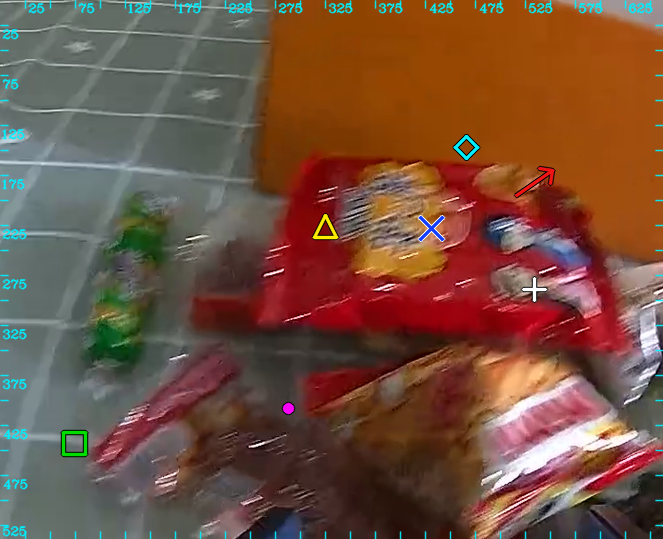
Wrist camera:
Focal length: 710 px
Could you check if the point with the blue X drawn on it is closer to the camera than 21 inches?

yes

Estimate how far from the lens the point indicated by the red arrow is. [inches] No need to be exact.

11

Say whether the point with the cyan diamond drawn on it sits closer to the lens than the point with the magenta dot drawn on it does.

no

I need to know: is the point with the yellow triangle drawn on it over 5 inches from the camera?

yes

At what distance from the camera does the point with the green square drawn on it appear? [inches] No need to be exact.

9

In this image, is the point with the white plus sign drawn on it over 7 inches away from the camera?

yes

